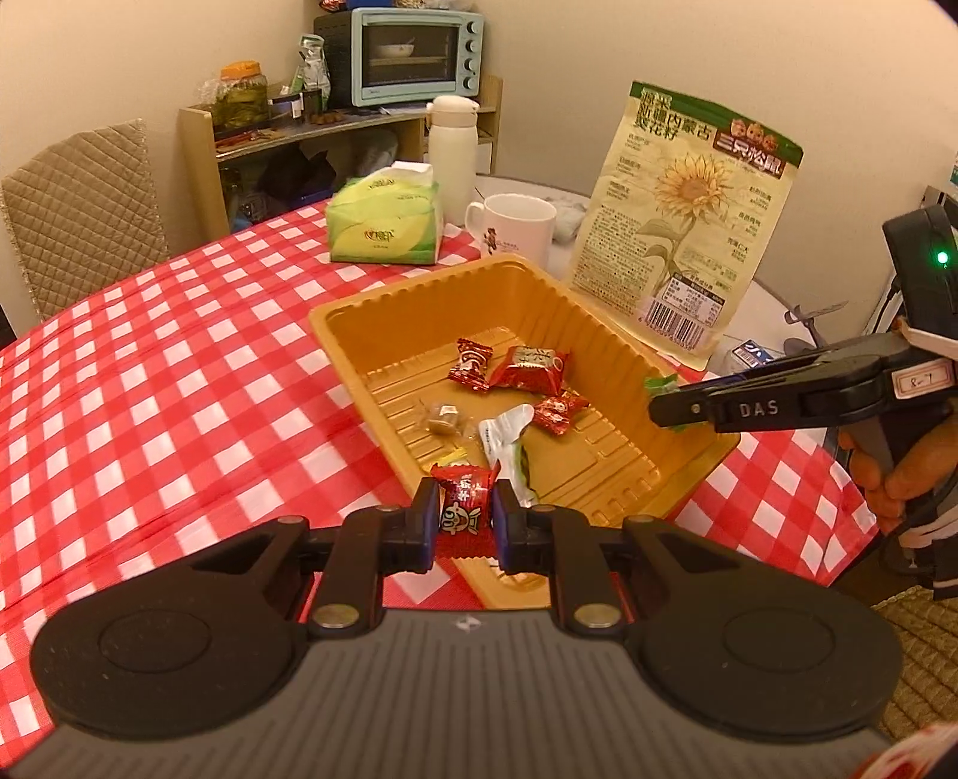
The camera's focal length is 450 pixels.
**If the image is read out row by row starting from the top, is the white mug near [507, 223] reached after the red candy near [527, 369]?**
No

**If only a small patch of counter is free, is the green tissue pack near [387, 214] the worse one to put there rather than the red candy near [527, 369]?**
Yes

